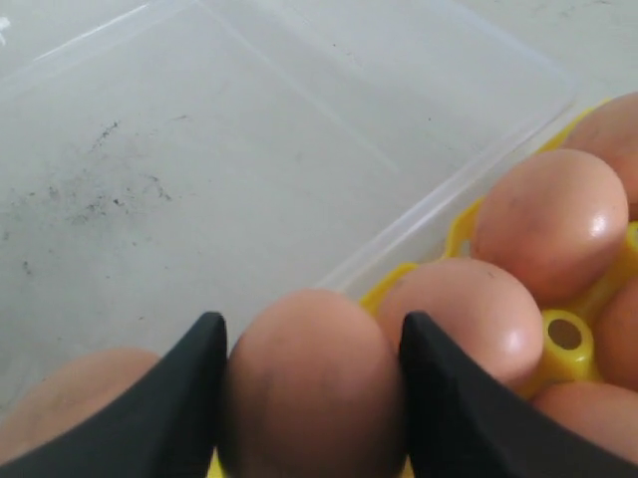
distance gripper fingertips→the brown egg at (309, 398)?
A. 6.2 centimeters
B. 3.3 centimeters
B. 3.3 centimeters
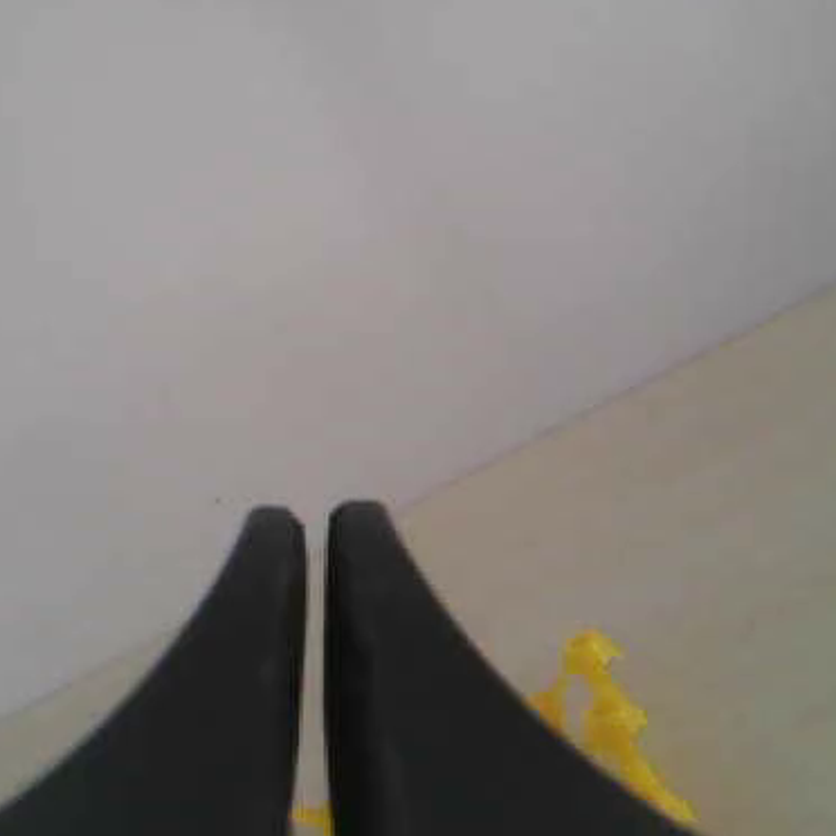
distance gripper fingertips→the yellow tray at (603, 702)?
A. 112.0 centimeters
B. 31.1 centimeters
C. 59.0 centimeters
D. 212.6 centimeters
B. 31.1 centimeters
